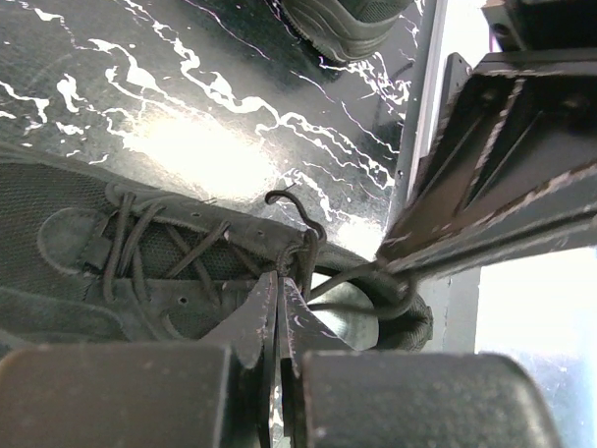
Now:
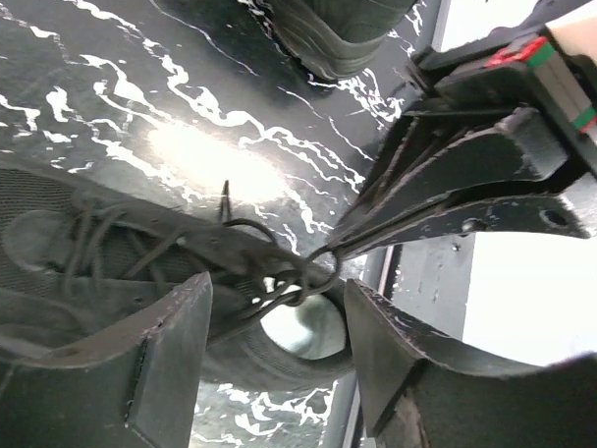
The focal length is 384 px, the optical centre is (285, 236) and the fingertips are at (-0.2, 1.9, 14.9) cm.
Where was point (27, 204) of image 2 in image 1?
[59, 202]
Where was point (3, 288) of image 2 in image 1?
[37, 294]
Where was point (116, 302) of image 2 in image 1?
[160, 303]
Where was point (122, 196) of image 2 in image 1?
[153, 189]
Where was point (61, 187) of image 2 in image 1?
[92, 181]
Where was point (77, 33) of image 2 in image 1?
[83, 16]
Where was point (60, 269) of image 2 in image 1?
[98, 271]
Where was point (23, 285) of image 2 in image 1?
[58, 289]
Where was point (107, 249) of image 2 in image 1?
[145, 247]
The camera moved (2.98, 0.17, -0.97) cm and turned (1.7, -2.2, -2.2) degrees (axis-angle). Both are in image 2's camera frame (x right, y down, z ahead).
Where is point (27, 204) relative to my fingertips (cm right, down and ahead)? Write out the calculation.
In image 1: (59, 202)
Lens distortion: small
Without the rotation = (59, 202) rotated by (-1.7, 2.2, 2.2) degrees = (80, 206)
Shift in x = 80 - 27 = 53 px
Pixels from centre = 80 - 285 = -205 px
Depth = (focal length × move right - pixels from centre × move ahead) / shift = (384 × 2.98 - (-205) × (-0.97)) / 53 = (1144.32 - 198.85) / 53 = 945.47 / 53 = 17.8 cm
Right of the camera = (x - centre x) × depth / focal length = (27 - 285) × 17.8 / 384 = -12.0 cm
Down from the camera = (y - centre y) × depth / focal length = (204 - 236) × 17.8 / 384 = -1.5 cm
Offset = (right, down, depth) - fingertips = (-12.0, -1.5, 17.8) - (-0.2, 1.9, 14.9) = (-11.8, -3.4, 2.9) cm
Would the fingertips close on that exact spot? no
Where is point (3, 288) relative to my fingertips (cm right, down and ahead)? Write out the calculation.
In image 1: (37, 294)
Lens distortion: small
Without the rotation = (37, 294) rotated by (-1.7, 2.2, 2.2) degrees = (54, 295)
Shift in x = 54 - 3 = 51 px
Pixels from centre = 54 - 285 = -231 px
Depth = (focal length × move right - pixels from centre × move ahead) / shift = (384 × 2.98 - (-231) × (-0.97)) / 51 = (1144.32 - 224.07) / 51 = 920.25 / 51 = 18.0 cm
Right of the camera ≈ -13.4 cm
Down from the camera ≈ 2.5 cm
Offset = (right, down, depth) - fingertips = (-13.4, 2.5, 18.0) - (-0.2, 1.9, 14.9) = (-13.2, 0.6, 3.1) cm
Would the fingertips close on that exact spot? no
